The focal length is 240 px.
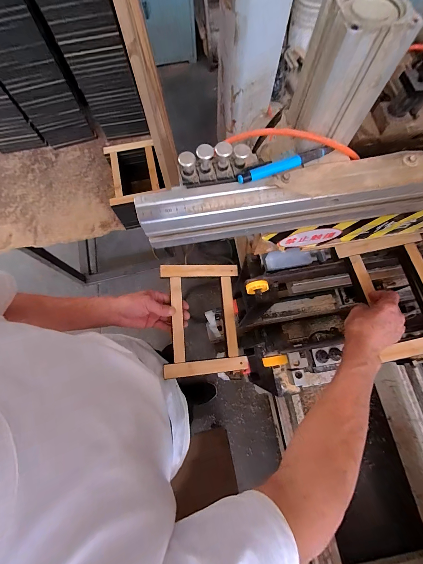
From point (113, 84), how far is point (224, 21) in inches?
19.87

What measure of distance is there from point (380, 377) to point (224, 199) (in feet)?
4.665

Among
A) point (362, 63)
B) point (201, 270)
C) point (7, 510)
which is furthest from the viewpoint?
point (201, 270)

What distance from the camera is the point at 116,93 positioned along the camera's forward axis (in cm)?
95.4

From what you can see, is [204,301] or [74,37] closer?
[74,37]

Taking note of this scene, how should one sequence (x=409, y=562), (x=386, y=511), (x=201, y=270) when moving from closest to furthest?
(x=201, y=270)
(x=409, y=562)
(x=386, y=511)

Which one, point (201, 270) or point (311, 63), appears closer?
point (311, 63)

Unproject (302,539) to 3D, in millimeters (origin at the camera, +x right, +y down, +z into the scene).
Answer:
(92, 259, 246)

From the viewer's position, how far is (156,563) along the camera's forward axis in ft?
0.581

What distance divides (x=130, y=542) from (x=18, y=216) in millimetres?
1178

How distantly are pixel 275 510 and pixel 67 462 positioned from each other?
204mm

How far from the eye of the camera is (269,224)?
34.8 centimetres

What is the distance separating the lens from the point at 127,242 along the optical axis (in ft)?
5.243

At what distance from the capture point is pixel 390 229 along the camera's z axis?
0.434m

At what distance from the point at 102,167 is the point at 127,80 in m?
0.349

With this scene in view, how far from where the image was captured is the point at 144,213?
29.2cm

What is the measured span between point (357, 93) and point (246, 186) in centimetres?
13.6

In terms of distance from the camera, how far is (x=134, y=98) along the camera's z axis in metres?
0.978

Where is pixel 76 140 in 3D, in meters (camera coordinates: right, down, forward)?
(-0.615, -0.646, 1.112)

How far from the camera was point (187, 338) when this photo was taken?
1.433 metres

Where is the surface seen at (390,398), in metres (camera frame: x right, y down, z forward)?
(0.902, 0.590, 1.236)

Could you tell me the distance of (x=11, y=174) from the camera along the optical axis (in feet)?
3.527

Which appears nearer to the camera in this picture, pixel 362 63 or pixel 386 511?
pixel 362 63
